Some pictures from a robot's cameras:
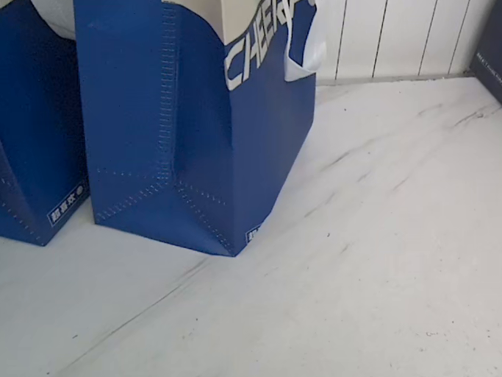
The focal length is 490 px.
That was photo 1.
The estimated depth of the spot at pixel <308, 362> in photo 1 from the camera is 15.1 inches.
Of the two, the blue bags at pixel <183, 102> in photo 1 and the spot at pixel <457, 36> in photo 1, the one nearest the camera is the blue bags at pixel <183, 102> in photo 1.
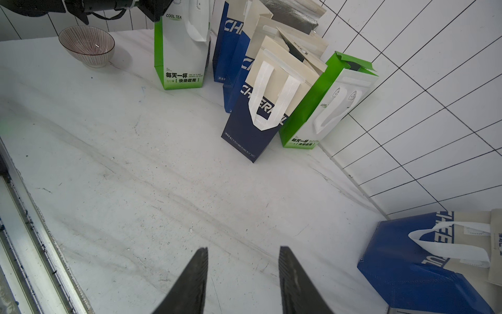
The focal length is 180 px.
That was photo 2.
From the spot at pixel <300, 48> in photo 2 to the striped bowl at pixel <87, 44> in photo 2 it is 22.4 inches.
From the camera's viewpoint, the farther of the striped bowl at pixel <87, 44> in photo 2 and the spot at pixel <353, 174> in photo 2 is the spot at pixel <353, 174> in photo 2.
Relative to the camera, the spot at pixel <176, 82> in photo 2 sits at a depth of 20.7 inches.
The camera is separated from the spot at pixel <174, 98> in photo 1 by 15.4 inches.
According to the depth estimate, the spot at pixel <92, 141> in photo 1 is 16.8 inches from the camera.
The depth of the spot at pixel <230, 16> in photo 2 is 19.2 inches.
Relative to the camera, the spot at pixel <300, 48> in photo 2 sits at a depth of 13.0 inches.
